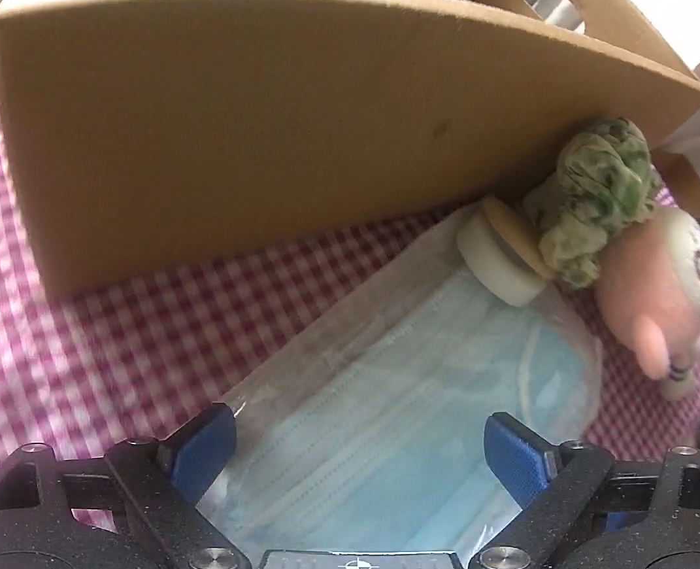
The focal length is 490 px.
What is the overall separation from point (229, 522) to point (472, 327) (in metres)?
0.13

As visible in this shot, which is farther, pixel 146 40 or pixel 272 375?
pixel 272 375

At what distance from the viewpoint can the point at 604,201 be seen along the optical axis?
0.18 meters

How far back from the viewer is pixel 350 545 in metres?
0.15

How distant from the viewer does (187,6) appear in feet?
0.24

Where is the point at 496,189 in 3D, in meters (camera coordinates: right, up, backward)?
(0.072, 0.047, -0.233)

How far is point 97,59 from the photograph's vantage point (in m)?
0.07

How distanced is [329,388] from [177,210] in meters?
0.08

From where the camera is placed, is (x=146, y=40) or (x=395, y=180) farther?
(x=395, y=180)

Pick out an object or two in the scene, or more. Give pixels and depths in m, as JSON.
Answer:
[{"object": "box", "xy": [294, 135], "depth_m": 0.125}, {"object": "bagged masks", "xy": [412, 403], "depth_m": 0.181}]

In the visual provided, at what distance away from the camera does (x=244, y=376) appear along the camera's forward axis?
0.16m

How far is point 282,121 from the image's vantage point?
4.64 inches

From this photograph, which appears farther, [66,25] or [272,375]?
[272,375]

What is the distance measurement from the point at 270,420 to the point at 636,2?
3.631 ft

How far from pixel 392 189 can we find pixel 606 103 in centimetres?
10.5

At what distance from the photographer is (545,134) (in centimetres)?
19.2

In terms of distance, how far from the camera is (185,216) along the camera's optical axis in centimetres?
13.7

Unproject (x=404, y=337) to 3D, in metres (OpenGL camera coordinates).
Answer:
(0.022, -0.021, -0.193)
